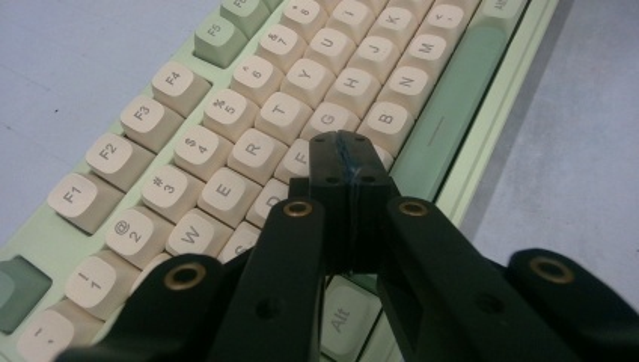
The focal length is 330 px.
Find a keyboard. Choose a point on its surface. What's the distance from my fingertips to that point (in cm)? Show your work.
Where the fingertips would meet: pixel (334, 167), depth ≈ 10.8 cm
Keyboard: pixel (226, 136), depth ≈ 12.7 cm
Ahead = object depth - fingertip depth = 12.7 - 10.8 = 1.9 cm
Right of the fingertips ≈ -4.1 cm
Down from the fingertips ≈ -1.3 cm
Distance = sqrt(ahead^2 + right^2 + down^2) = sqrt(1.9^2 + (-4.1)^2 + (-1.3)^2) = 4.7 cm
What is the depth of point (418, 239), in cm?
6.6
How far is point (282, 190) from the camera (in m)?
0.114
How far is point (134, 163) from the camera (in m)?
0.123
